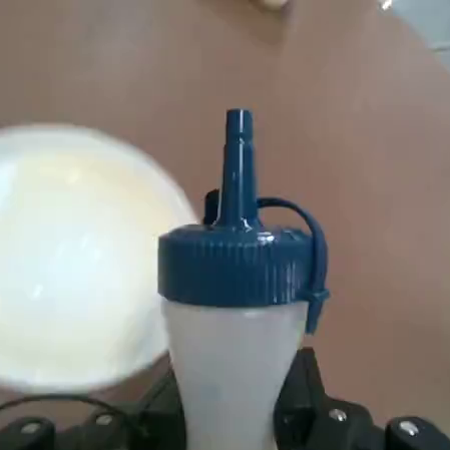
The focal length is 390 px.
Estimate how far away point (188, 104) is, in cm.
38.8
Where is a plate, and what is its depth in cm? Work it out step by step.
Position in the image: (50, 261)
Edge pixels: (69, 126), (69, 392)
Size in pixels = 392 - 126 = 266 px
True size ≈ 18.6 cm
Depth = focal length · true size / size in pixels = 390 · 18.6 / 266 = 27.3 cm
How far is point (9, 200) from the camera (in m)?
0.26
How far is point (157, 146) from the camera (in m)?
0.35
